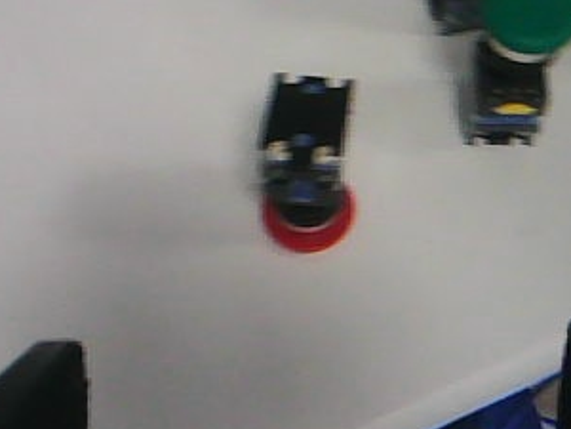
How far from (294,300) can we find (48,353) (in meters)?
0.264

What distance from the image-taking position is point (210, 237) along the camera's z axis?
1.262 ft

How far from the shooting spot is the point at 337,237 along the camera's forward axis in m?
0.373

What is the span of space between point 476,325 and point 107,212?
156 millimetres

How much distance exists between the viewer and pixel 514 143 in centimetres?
39.7

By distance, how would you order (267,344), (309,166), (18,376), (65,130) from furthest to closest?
(65,130) > (267,344) > (309,166) > (18,376)

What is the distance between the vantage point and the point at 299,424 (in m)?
0.348

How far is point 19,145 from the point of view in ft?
1.339

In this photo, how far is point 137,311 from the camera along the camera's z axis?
1.219 feet

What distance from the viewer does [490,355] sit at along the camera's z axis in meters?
0.358

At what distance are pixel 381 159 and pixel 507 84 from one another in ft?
0.211

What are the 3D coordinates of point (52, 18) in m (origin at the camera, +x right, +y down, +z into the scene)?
(-0.108, -0.091, 0.440)

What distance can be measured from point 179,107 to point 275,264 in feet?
0.289

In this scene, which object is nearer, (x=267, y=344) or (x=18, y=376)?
(x=18, y=376)

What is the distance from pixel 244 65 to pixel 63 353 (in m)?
0.327

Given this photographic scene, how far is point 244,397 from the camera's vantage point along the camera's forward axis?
35.3cm

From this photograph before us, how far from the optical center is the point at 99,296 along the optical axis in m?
0.375

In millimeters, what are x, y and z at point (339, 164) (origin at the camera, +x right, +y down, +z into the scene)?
(18, -17, 318)

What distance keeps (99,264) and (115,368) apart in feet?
0.146

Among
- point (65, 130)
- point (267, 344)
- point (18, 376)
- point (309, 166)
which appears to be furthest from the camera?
point (65, 130)

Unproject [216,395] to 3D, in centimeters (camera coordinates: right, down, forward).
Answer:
(-2.5, 6.6, 35.4)

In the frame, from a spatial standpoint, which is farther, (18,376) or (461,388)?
(461,388)

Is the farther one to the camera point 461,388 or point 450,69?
point 450,69
